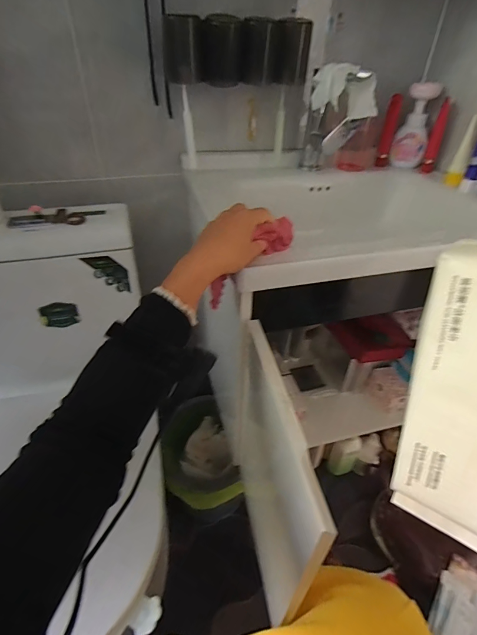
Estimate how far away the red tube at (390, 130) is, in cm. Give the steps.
Opposite edges: (397, 93), (380, 167)
Physical span across the line of sight ≈ 18.7 cm
Span in pixels = sqrt((397 - 380)^2 + (167 - 93)^2) = 76 px
Focal length ≈ 340 px
Distance from the camera = focal length * physical span / span in pixels = 340 * 18.7 / 76 = 83.7 cm
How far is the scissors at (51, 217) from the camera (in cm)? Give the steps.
Opposite edges: (8, 220), (86, 218)
Physical span across the line of sight ≈ 15.4 cm
Span in pixels = sqrt((86 - 8)^2 + (220 - 218)^2) = 78 px
Distance from the camera = focal length * physical span / span in pixels = 340 * 15.4 / 78 = 67.1 cm
